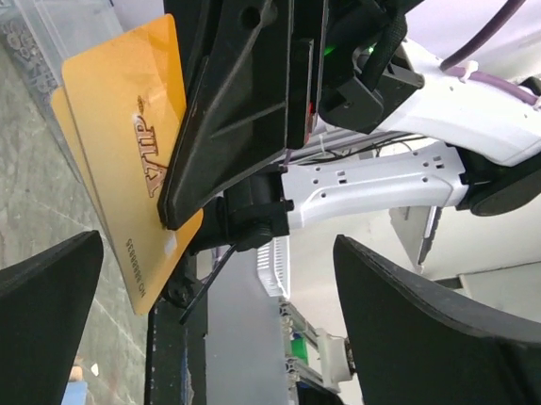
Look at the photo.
- the orange credit card near (123, 79) lateral side: left
- fingertip plane to the orange credit card near (123, 79) (centimetres): 1.1
